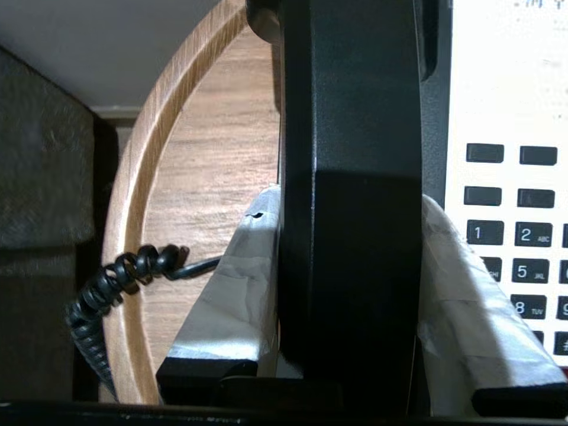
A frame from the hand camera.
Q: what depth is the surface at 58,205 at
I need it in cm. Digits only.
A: 60.6
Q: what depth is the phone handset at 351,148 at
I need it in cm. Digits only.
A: 8.4
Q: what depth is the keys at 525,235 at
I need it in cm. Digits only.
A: 16.6
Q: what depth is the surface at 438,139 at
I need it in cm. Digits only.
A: 16.8
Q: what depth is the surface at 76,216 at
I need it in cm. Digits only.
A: 65.6
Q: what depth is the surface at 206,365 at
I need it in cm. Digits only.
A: 6.1
